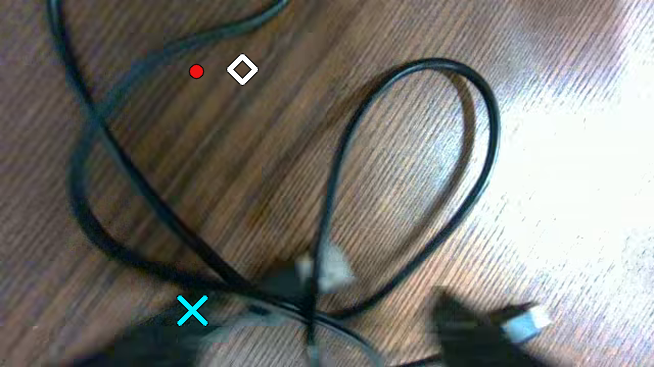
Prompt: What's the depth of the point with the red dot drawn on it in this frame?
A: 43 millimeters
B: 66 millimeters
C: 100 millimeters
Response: C

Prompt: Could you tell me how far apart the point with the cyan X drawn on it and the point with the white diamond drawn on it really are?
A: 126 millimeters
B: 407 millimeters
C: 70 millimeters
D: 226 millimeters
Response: C

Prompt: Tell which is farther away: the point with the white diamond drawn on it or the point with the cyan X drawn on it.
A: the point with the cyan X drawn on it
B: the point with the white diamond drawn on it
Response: B

